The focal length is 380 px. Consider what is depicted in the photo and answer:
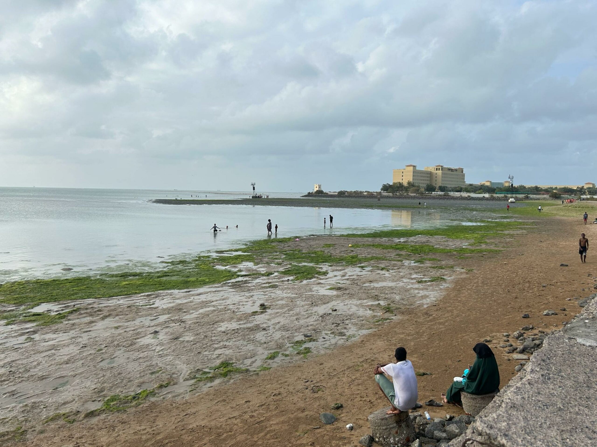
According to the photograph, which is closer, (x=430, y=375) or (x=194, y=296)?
(x=430, y=375)

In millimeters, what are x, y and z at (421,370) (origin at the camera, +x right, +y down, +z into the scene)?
(2715, 3254, 8367)

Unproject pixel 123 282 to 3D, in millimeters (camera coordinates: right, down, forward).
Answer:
(-8315, 2827, 18094)

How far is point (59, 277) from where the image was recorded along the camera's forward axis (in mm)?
19312

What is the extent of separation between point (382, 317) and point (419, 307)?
1862 mm

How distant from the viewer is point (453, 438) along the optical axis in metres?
4.86

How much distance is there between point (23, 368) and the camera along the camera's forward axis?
902 cm

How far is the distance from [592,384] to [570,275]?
1468 cm

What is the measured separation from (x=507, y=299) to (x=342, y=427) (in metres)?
10.2

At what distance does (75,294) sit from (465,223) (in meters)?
47.7

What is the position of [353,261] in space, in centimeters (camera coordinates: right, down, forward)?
(337, 235, 2323)

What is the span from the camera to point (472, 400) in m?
6.09

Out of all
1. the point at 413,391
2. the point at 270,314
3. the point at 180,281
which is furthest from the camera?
the point at 180,281

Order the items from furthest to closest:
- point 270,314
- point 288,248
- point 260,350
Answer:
point 288,248
point 270,314
point 260,350

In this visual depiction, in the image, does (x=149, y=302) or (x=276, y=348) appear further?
(x=149, y=302)

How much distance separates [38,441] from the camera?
6387 mm

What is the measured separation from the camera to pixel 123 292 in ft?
53.3

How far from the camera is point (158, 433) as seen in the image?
6527 millimetres

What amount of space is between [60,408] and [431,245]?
90.2 ft

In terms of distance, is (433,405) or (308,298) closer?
(433,405)

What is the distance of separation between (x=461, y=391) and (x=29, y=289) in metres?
17.8

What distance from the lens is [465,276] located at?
1850 centimetres

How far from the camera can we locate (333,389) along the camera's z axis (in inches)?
307
